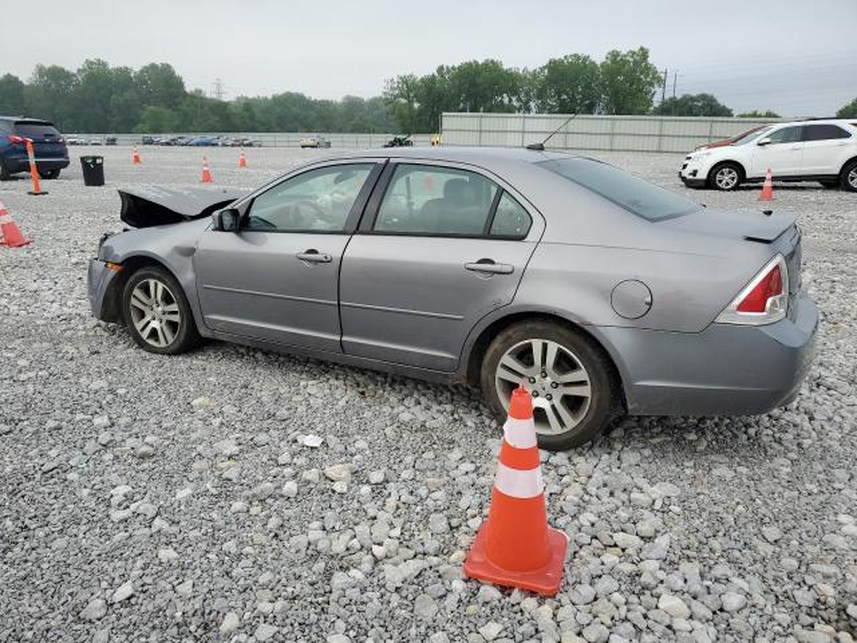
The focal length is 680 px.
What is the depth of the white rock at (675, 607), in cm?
246.7
